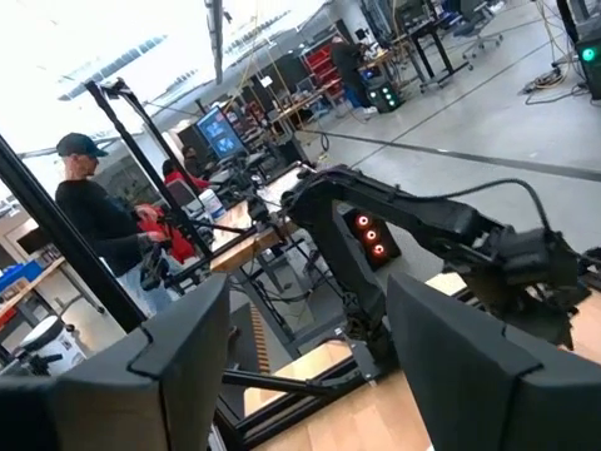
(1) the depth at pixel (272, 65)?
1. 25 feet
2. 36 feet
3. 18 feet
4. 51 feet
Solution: 3
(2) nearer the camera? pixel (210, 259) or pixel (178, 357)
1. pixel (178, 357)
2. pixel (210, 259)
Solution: 1
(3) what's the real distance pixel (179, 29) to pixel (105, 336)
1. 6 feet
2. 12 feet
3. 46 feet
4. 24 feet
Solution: 2
